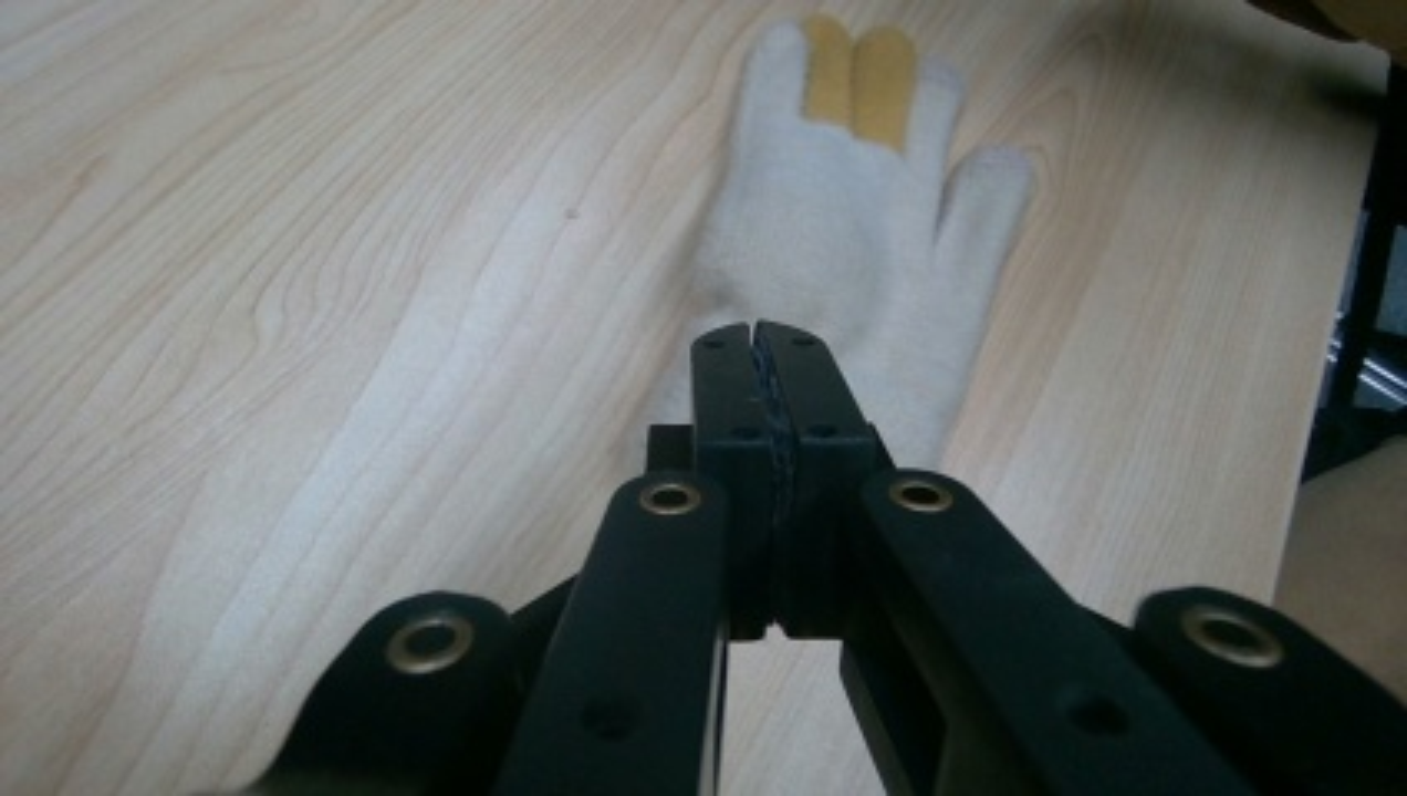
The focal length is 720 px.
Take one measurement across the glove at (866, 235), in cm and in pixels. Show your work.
True size ≈ 9.2 cm
Edges: (721, 188), (995, 278)
Apparent size = √((995 − 721)² + (278 − 188)²) = 288 px
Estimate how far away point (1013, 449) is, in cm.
21.4
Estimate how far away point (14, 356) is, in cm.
18.3
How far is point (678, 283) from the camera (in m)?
0.220
